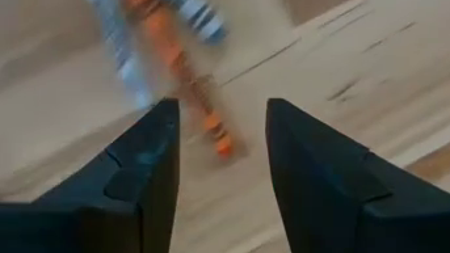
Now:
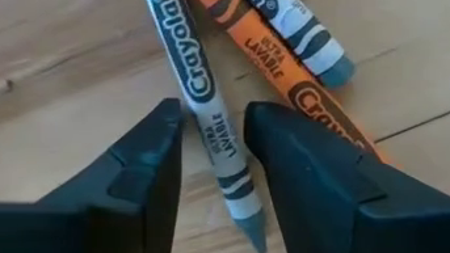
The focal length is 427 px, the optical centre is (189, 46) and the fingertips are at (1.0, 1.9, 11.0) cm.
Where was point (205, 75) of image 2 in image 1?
[128, 50]
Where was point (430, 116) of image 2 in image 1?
[264, 57]
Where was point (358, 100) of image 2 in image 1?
[224, 53]
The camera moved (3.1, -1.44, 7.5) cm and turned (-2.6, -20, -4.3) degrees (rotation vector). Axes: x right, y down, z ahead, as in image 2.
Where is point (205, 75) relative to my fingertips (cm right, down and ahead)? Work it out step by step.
Same point in image 1: (128, 50)
Lens distortion: small
With the camera's turn undone = (128, 50) rotated by (2.6, 20, 4.3) degrees = (279, 31)
Parallax in x = 279 - 205 = 74 px
Pixels from centre = 279 - 189 = 90 px
Depth = (focal length × move right - pixels from centre × move ahead) / parallax = (427 × 3.1 - 90 × 7.5) / 74 = (1323.7 - 675) / 74 = 648.7 / 74 = 8.8 cm
Right of the camera = (x - centre x) × depth / focal length = (205 - 189) × 8.8 / 427 = 0.3 cm
Down from the camera = (y - centre y) × depth / focal length = (75 - 46) × 8.8 / 427 = 0.6 cm
Offset = (right, down, depth) - fingertips = (0.3, 0.6, 8.8) - (1.0, 1.9, 11.0) = (-0.7, -1.3, -2.2) cm
Would the fingertips close on that exact spot? no
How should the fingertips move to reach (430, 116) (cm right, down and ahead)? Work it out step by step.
Same point in image 1: (264, 57)
Lens distortion: small
With the camera's turn undone = (264, 57) rotated by (2.6, 20, 4.3) degrees = (434, 50)
Parallax in y = 50 - 116 = -66 px
Pixels from centre = 50 - 46 = 4 px
Depth = (focal length × move down - pixels from centre × move ahead) / parallax = (427 × (-1.44) - 4 × 7.5) / (-66) = (-614.88 - 30) / (-66) = -644.88 / (-66) = 9.8 cm
Right of the camera = (x - centre x) × depth / focal length = (430 - 189) × 9.8 / 427 = 5.5 cm
Down from the camera = (y - centre y) × depth / focal length = (116 - 46) × 9.8 / 427 = 1.6 cm
Offset = (right, down, depth) - fingertips = (5.5, 1.6, 9.8) - (1.0, 1.9, 11.0) = (4.5, -0.3, -1.2) cm
Would the fingertips close on that exact spot? maybe
